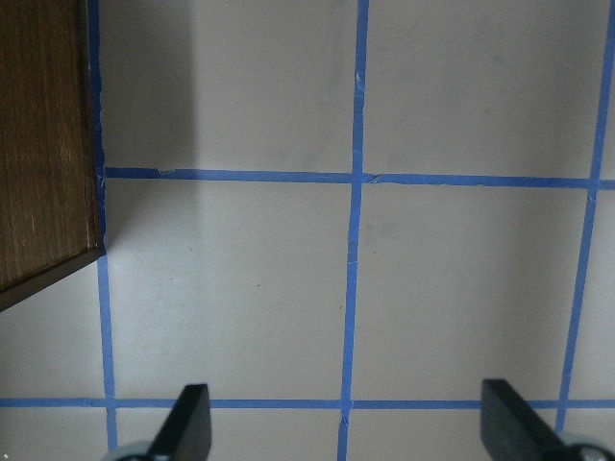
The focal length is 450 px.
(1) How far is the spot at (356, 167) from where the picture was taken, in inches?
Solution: 17.1 in
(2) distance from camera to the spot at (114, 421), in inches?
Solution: 18.5 in
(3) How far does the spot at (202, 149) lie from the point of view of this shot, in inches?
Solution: 16.8 in
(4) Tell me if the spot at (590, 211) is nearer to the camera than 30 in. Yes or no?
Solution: yes
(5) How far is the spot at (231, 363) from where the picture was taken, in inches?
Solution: 18.3 in
